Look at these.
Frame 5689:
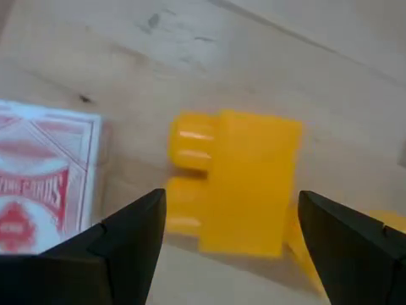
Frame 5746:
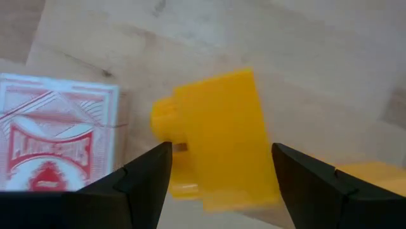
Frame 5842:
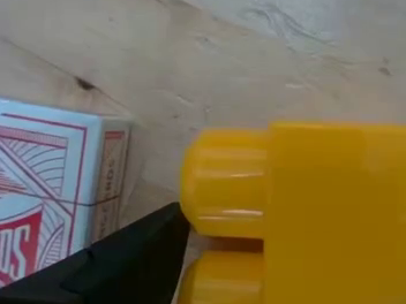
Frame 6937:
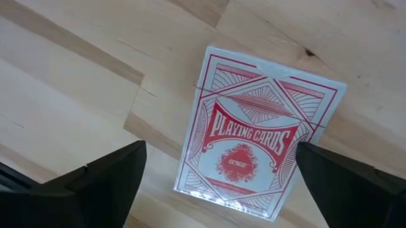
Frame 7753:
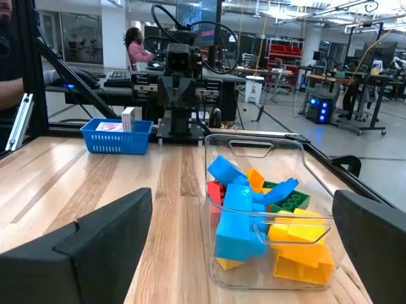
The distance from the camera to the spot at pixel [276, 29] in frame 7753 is 443.1 centimetres.
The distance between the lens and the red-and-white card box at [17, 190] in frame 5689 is 12.6 centimetres.
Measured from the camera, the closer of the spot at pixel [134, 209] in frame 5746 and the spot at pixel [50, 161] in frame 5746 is the spot at pixel [134, 209] in frame 5746.
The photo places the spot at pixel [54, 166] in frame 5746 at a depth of 11.0 centimetres.
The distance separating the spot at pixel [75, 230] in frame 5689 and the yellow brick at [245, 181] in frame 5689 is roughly 8.2 centimetres.
